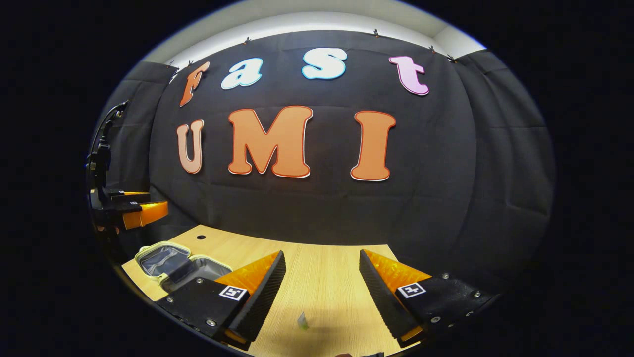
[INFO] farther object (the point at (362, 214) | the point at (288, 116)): The point at (362, 214)
